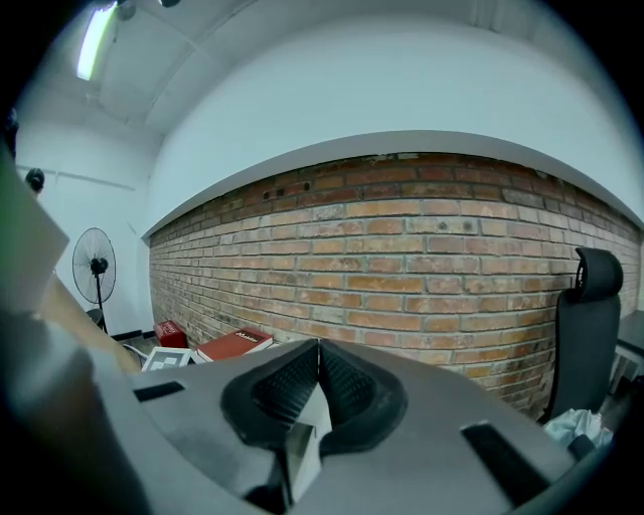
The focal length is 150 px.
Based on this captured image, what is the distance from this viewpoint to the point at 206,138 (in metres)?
0.612

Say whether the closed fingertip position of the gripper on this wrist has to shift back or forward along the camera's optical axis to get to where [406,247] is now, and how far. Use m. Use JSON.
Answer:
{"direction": "forward", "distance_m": 0.302}

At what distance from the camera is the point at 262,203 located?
0.601m

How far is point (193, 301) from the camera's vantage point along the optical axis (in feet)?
2.648

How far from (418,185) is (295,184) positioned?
0.428 meters

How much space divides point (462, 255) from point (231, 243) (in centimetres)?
89.4

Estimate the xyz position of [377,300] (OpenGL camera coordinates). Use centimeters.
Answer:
(16.6, -12.4, -43.3)

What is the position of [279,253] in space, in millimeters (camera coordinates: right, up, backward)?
(-163, 19, -563)

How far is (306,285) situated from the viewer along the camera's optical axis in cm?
51.7

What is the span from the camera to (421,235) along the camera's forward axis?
393 mm

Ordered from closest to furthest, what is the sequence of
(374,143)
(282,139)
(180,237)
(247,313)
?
(374,143) < (282,139) < (247,313) < (180,237)

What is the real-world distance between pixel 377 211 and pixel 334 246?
0.175 m

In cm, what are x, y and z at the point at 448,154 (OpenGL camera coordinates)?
(40.7, 33.9, -34.9)

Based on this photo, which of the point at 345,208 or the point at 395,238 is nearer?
the point at 395,238

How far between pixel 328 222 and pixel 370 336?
1.283 ft

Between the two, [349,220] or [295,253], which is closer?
[349,220]

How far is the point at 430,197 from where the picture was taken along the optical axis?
1.249ft

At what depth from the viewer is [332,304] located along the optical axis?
0.483 metres

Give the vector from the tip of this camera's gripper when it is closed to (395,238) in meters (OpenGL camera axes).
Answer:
(0.223, 0.112, -0.313)

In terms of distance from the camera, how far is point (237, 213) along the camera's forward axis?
2.148 feet

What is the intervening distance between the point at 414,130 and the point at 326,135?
231 mm

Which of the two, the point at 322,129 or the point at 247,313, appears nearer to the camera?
the point at 322,129

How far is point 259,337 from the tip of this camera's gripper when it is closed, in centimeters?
54.8

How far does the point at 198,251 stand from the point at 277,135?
0.803 meters

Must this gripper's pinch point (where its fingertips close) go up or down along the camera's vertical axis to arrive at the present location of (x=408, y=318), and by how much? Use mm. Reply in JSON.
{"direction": "down", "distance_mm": 122}

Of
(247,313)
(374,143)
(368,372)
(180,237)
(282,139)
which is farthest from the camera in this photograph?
(180,237)

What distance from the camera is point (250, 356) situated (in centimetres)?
7.9
